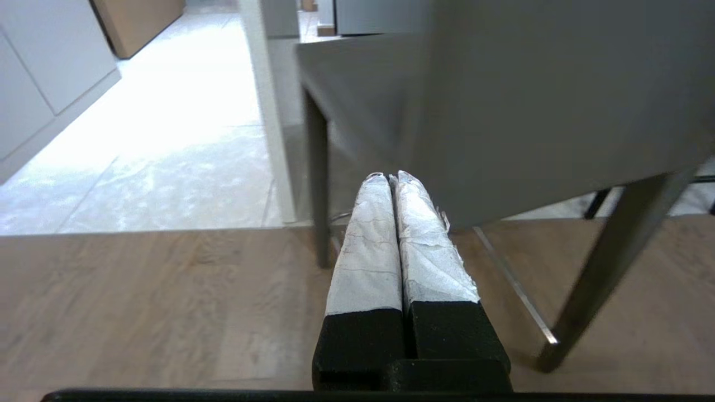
How much further from the lens than the surface at [16, 344] is the surface at [133, 44]? Reply in plain English. Answer: Estimated 1.382 m.
Estimate the camera's range to the surface at [229, 305]. Reply in plain English. Answer: 0.896 m from the camera.
Between the surface at [566, 62] and the surface at [110, 317], how far is it? Reply in plain English. Answer: Approximately 1.038 m.
How far is the surface at [110, 317] from where the picture was taken? Reply in plain English. Answer: I'd say 0.869 m.
Does the surface at [224, 362] fall at a range of less than 0.5 m from the camera? Yes or no? Answer: No
Depth of the surface at [566, 62] from the viewer? Reply in plain English. Answer: Around 0.240 m.
please estimate depth for the surface at [142, 40]
Reply in plain English. Answer: About 2.299 m.
Give me the direct distance from the surface at [16, 344] to the surface at [133, 44]. Reply in plain English. Answer: That's roughly 1.989 m.
